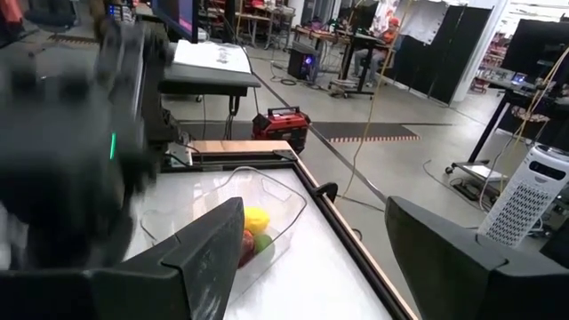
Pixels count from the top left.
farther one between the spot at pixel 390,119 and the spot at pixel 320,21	spot at pixel 320,21
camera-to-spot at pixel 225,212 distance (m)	0.09
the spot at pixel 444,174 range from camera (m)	3.06
